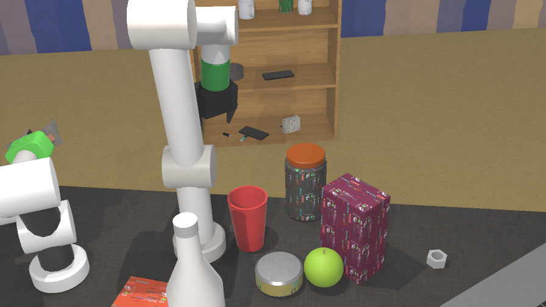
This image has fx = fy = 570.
Along the camera's viewing axis, the spot at [290, 208] is 1.15 m out.
Along the camera's viewing axis, the cup near [248, 218] is 1.03 m out.
Along the camera's viewing axis, the box near [355, 225] is 0.95 m out.
Along the camera's viewing axis, the jar near [304, 180] is 1.10 m out.
Along the camera's viewing axis, the can near [279, 274] is 0.98 m out.
Along the camera's viewing axis, the spot at [165, 61] is 0.81 m out.
The spot at [365, 228] sits 0.94 m from the camera.
